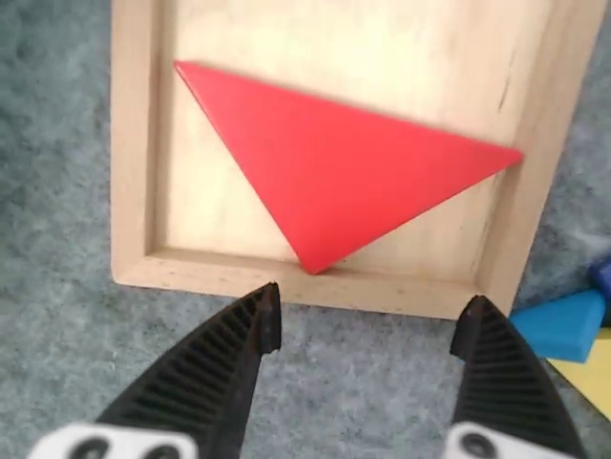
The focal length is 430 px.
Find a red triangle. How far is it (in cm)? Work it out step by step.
Pixel: (334, 182)
Edge pixels: (305, 270), (349, 106)
Size in the image = sqrt((349 - 305)**2 + (270 - 106)**2) = 170 px
Real size ~ 4.8 cm
Depth = focal length * real size / size in the image = 430 * 4.8 / 170 = 12.1 cm
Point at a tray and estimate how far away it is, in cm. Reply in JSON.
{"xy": [134, 143], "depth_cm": 11.8}
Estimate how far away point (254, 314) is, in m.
0.110
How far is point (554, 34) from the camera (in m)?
0.119
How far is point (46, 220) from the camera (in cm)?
12.9
